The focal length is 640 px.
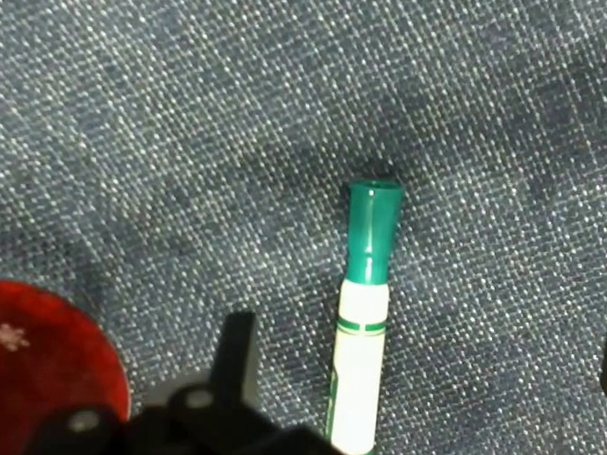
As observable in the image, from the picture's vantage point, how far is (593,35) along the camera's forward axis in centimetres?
20.7

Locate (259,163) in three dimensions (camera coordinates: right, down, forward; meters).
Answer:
(-0.015, -0.021, 0.218)

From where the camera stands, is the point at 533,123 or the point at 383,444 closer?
the point at 533,123

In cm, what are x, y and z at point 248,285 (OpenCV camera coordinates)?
(-1.9, 2.1, 22.8)

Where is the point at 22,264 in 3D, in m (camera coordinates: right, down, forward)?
(-0.100, 0.013, 0.230)

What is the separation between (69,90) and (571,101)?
0.164 meters

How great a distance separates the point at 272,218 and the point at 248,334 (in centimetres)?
8.6

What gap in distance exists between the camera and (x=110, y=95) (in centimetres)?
21.3

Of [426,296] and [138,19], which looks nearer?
[138,19]

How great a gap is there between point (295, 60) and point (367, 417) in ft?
0.411

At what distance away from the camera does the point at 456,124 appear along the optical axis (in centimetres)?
21.4

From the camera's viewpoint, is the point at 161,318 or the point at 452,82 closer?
the point at 452,82

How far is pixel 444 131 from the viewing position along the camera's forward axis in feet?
0.704

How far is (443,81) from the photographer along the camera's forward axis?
210 millimetres

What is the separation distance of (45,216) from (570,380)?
0.201 meters

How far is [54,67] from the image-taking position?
0.697 feet

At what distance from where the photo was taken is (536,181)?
220 mm

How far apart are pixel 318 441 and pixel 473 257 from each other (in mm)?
146

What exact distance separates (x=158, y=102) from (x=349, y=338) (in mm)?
102

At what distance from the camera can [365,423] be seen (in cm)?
22.7

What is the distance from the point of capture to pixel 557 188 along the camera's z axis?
220 mm
